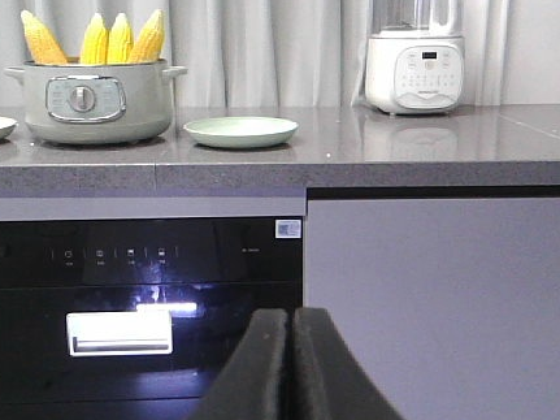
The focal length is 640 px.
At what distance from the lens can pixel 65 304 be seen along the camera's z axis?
1.037 m

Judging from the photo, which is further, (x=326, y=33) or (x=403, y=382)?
(x=326, y=33)

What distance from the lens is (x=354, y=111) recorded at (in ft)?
4.864

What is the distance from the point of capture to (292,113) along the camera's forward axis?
57.14 inches

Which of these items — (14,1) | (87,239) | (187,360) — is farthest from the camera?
(14,1)

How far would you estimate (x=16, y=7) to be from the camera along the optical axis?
1517 millimetres

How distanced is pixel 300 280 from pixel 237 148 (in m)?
0.238

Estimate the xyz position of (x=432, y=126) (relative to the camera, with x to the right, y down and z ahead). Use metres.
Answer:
(0.300, -0.164, 1.264)

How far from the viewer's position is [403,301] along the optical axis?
104.4 cm

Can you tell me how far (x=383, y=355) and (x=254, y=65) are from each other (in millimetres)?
797

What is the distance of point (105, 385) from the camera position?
3.549ft

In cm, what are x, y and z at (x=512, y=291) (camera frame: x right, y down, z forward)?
(37.6, 13.3, 104.3)

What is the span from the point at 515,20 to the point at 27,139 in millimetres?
1075

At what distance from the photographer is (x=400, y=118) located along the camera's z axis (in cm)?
137.5

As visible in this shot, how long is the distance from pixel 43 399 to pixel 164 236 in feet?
1.156

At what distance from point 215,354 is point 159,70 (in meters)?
0.484

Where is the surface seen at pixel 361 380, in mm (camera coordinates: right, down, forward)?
(11, 24, 90)

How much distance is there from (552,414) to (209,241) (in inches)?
26.02

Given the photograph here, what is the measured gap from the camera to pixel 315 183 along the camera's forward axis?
977 millimetres

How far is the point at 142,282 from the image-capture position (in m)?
1.030

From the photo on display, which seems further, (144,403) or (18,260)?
(144,403)

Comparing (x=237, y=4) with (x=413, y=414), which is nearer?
(x=413, y=414)

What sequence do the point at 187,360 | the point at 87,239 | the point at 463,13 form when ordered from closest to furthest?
the point at 87,239 < the point at 187,360 < the point at 463,13
